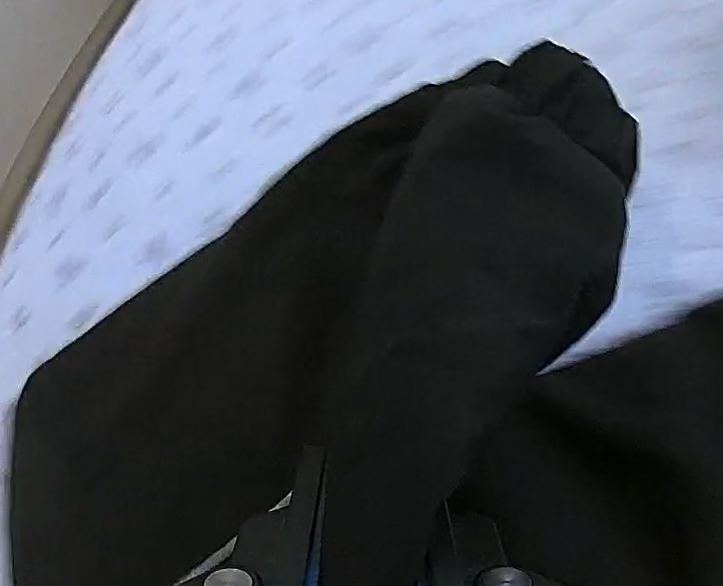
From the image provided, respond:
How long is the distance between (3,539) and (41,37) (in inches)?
50.20

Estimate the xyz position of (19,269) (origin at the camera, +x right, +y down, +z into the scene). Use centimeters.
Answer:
(-18.2, -1.3, 29.4)

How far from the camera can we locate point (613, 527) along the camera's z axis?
17.5cm

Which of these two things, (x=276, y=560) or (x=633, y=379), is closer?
(x=276, y=560)

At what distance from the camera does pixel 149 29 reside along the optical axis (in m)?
0.389

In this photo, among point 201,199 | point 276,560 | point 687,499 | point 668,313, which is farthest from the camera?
point 201,199

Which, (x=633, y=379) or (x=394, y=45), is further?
(x=394, y=45)

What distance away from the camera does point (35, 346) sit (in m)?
0.266

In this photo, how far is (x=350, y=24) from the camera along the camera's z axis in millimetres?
351

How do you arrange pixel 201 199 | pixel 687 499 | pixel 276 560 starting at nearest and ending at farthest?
pixel 276 560
pixel 687 499
pixel 201 199

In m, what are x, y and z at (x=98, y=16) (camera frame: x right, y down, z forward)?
(-0.653, -0.685, 1.327)

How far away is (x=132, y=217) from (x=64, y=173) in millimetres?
70

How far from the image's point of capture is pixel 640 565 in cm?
16.8

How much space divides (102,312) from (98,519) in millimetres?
103

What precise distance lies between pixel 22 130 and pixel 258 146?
1095mm

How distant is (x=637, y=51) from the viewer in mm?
310

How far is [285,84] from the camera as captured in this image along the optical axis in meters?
0.330

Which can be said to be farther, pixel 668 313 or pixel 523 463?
pixel 668 313

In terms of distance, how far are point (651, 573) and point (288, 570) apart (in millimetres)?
140

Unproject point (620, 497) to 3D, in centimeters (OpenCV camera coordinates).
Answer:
(8.3, 6.6, 18.0)

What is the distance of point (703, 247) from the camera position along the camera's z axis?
9.49 inches

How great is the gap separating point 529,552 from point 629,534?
0.036m

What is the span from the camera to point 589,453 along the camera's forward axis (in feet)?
0.618
